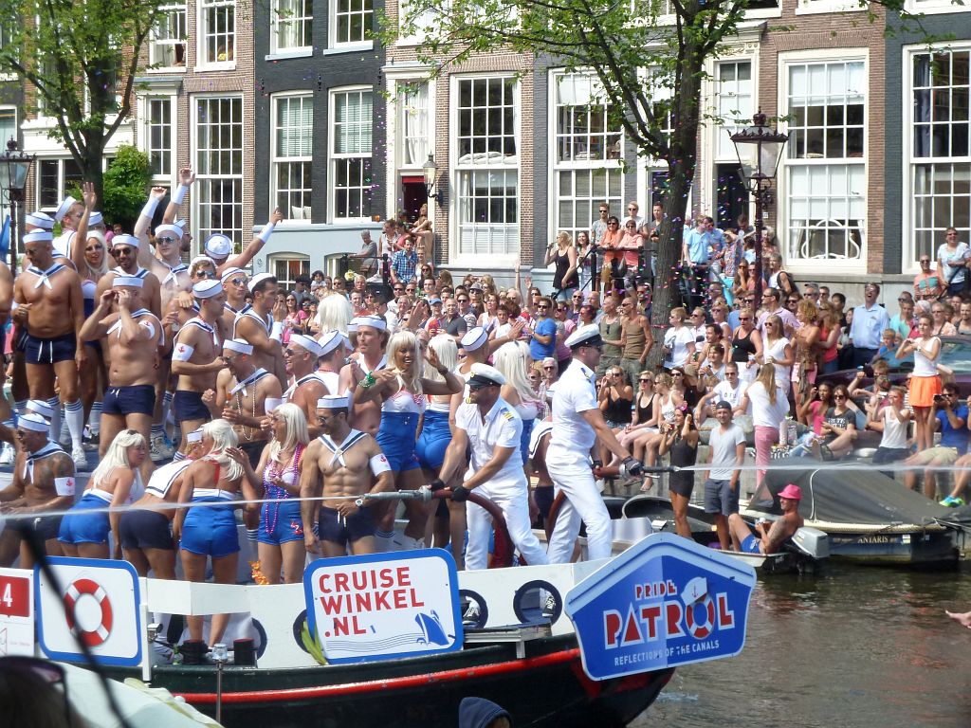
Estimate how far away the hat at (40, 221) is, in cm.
2280.0
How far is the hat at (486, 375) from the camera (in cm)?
1940.0
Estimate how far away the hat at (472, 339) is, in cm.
2150.0
